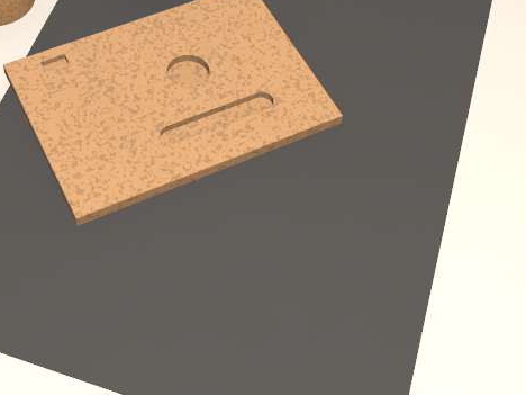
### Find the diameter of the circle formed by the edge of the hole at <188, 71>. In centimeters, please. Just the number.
3

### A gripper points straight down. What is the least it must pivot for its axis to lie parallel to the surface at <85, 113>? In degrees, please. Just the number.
90

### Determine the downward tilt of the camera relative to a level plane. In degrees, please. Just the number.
58

